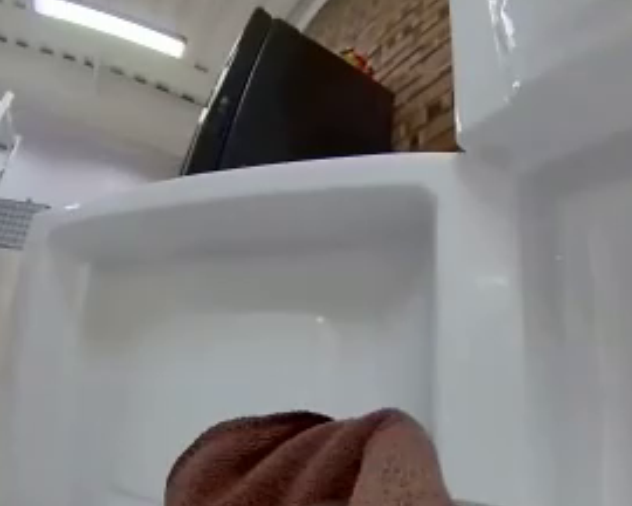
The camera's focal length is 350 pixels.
(1) Relative to the spot at <85, 226>, how far back does the spot at <392, 111> sit?
Solution: Roughly 70.0 centimeters.
(2) Say the depth of the spot at <155, 293>.
Solution: Roughly 21.2 centimeters.
(3) Determine whether the spot at <626, 296> or the spot at <401, 385> is closer to the camera.
Solution: The spot at <626, 296>.
(4) In this image, which is closer: the spot at <457, 284> or the spot at <179, 99>?
Solution: The spot at <457, 284>.
